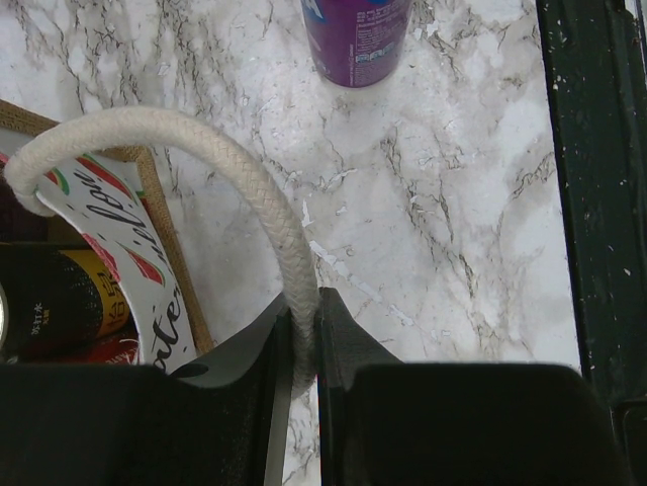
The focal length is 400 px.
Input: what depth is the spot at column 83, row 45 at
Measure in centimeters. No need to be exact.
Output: Roughly 31 centimeters.
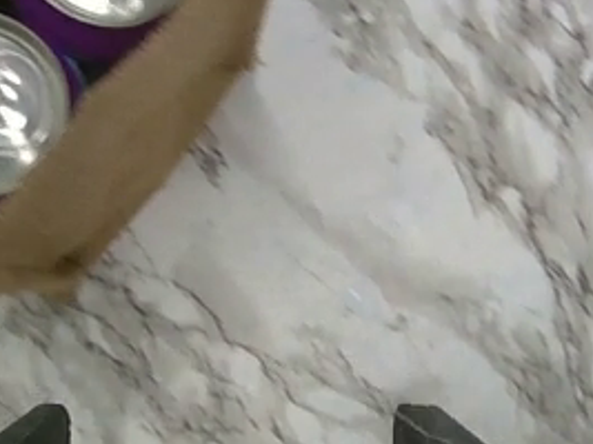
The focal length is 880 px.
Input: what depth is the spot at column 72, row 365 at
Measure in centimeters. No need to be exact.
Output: Roughly 37 centimeters.
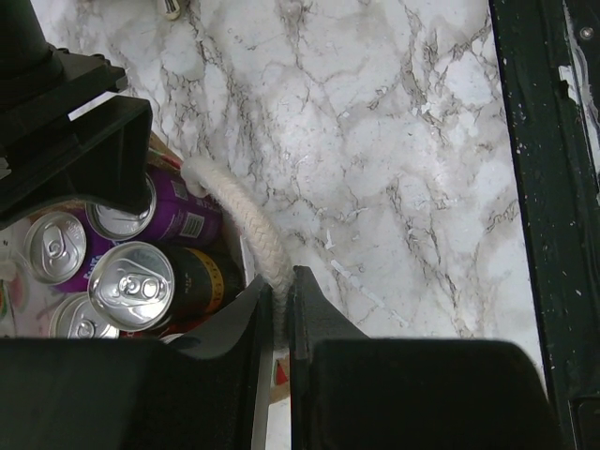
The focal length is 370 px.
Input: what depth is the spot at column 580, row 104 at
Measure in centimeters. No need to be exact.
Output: Roughly 34 centimeters.
